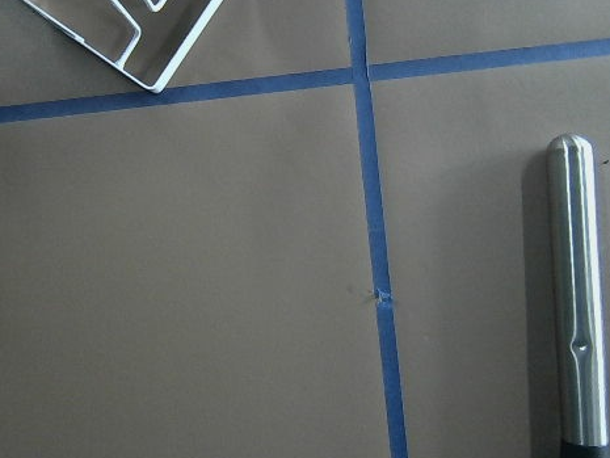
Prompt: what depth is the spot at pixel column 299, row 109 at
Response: About 36.1 cm.

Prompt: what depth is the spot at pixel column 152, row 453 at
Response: About 36.8 cm.

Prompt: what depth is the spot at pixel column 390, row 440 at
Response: About 36.9 cm.

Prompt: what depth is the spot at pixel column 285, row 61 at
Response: About 35.9 cm.

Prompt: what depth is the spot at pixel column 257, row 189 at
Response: About 36.2 cm.

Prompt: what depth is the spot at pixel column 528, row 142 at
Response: About 36.2 cm.

